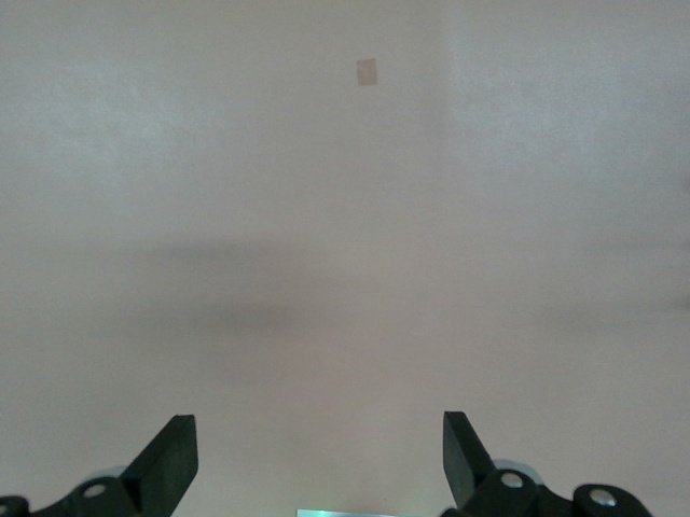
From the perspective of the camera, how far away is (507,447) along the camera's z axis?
0.599 metres

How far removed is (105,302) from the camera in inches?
23.46

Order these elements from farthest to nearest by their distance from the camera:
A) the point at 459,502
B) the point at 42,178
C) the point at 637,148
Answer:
the point at 42,178 → the point at 637,148 → the point at 459,502

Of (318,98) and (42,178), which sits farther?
(42,178)

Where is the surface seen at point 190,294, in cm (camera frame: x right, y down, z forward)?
(-22.2, 4.4, 58.5)

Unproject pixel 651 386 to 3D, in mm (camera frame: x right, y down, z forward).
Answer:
(414, 168, 566)

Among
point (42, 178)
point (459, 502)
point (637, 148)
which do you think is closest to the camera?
point (459, 502)

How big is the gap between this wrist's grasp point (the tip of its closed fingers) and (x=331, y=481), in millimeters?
540

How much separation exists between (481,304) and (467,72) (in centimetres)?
29.3

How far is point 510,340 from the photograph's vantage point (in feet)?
1.859

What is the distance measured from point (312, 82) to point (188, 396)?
18.76 inches

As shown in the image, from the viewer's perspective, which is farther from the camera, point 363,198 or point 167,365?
point 167,365

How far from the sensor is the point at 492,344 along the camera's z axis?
1.867ft

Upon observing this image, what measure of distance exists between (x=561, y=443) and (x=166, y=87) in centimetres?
72.3

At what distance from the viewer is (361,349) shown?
58.4 cm

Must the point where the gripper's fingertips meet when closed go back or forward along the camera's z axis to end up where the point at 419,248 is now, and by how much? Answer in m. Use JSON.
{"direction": "forward", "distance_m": 0.385}

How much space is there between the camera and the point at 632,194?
0.516 metres

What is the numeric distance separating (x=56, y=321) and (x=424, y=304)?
0.533 meters

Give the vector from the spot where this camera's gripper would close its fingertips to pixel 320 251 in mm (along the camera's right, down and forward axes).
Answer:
(-26, -78, 394)

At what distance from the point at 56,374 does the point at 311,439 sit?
1.304ft

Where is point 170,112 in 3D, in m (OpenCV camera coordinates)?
(-0.228, -0.194, 0.534)

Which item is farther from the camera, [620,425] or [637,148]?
[620,425]

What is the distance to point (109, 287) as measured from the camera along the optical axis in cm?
59.1

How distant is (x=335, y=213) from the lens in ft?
1.794

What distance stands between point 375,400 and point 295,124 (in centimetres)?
39.3

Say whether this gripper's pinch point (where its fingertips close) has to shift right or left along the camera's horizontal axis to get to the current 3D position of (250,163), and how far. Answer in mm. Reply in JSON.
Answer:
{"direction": "left", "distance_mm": 116}

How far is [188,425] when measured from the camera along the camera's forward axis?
15.1 centimetres
